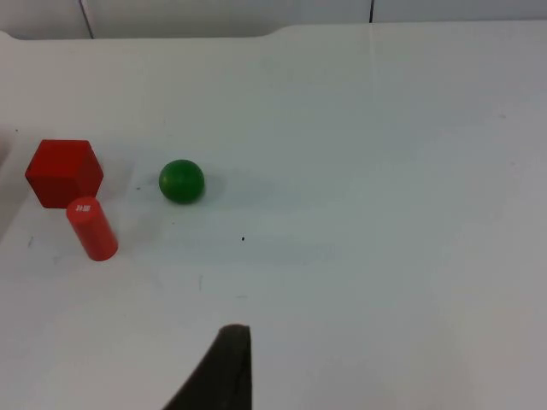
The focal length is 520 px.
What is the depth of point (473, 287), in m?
0.447
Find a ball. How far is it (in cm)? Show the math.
Position in the image: (181, 177)
Edge pixels: (159, 181), (204, 181)
Size in pixels = 204 - 159 = 45 px
Physical size ≈ 4.3 cm
Distance from the camera = focal length * physical size / size in pixels = 520 * 4.3 / 45 = 49.7 cm
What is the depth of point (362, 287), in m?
0.451
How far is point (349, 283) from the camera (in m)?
0.455
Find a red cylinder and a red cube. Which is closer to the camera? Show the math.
Red cylinder: at (86, 217), depth ≈ 43.8 cm
Red cube: at (63, 172), depth ≈ 48.7 cm
Depths: 43.8 < 48.7
Closer: red cylinder
